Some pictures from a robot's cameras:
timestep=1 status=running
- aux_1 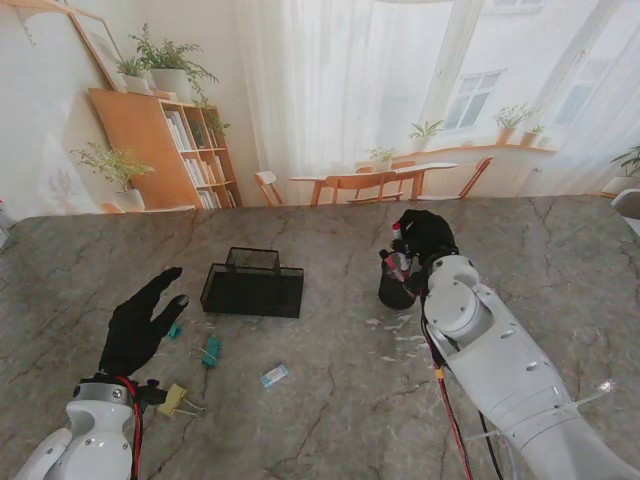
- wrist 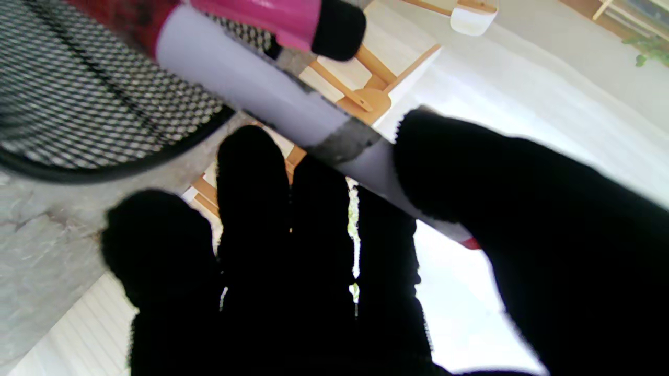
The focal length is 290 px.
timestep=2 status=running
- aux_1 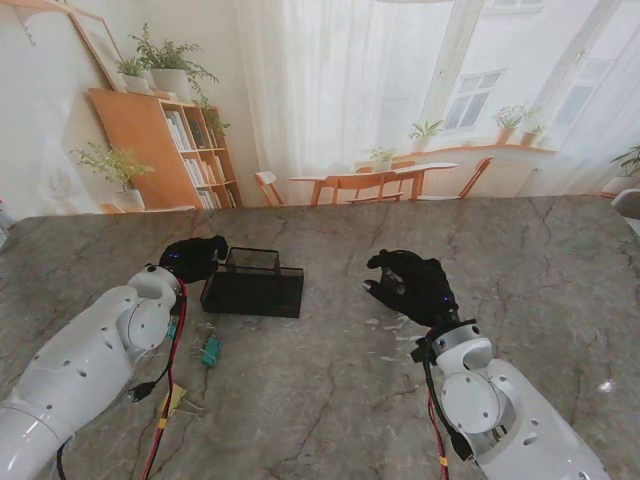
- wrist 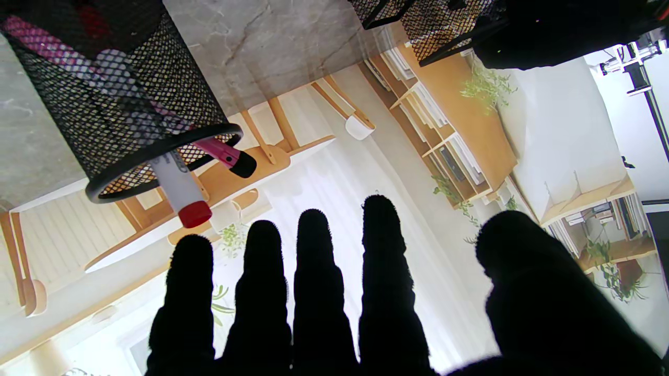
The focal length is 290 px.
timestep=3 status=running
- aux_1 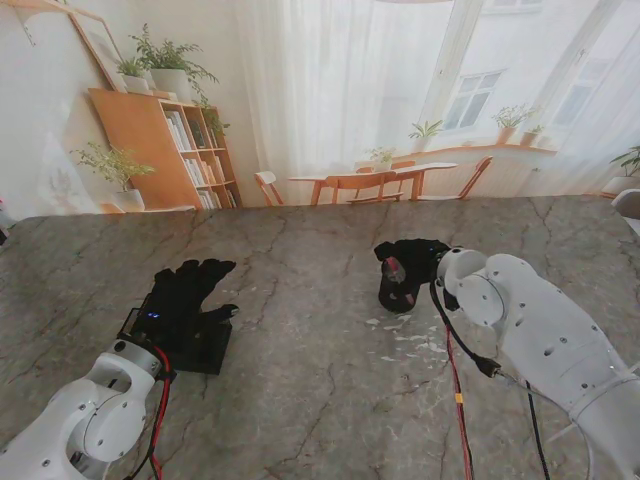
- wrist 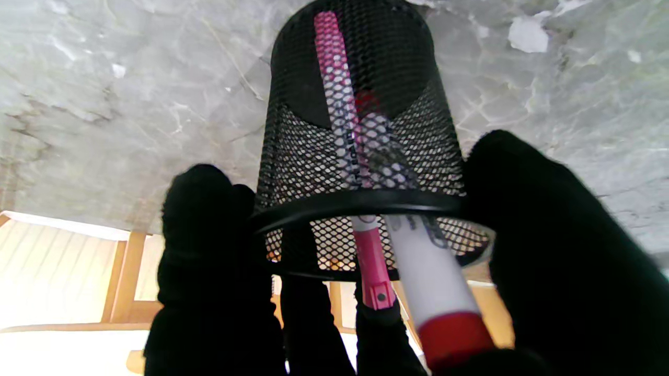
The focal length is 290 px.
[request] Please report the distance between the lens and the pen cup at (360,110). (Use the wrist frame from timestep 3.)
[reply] Depth: 3.5 inches.
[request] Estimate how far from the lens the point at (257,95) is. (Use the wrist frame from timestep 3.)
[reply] That's 6.4 inches.
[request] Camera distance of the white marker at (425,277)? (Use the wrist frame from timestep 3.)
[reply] It's roughly 2.5 inches from the lens.
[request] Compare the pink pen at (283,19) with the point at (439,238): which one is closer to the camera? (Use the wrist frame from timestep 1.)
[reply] The pink pen at (283,19) sits closer.
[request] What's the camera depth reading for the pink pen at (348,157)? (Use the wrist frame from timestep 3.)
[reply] Close to 3.2 inches.
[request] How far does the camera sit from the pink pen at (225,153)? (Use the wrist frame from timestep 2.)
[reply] 7.5 inches, roughly.
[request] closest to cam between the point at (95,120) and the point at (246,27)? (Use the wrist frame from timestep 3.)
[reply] The point at (246,27) is closest.
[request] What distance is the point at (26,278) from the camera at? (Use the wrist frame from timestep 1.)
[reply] Somewhere near 9.9 inches.
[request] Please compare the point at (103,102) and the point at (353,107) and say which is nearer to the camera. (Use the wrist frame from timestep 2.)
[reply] Closer: the point at (103,102)
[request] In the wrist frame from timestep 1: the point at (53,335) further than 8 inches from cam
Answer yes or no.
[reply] yes
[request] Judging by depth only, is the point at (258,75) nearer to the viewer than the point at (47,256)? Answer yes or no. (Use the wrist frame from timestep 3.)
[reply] yes
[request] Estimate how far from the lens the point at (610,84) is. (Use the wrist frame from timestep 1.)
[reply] Somewhere near 12.1 inches.
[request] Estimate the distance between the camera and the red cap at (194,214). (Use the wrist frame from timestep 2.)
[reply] Somewhere near 5.0 inches.
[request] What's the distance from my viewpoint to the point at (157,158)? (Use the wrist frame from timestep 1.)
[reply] It's 3.8 inches away.
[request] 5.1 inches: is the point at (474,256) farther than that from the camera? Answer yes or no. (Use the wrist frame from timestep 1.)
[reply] yes
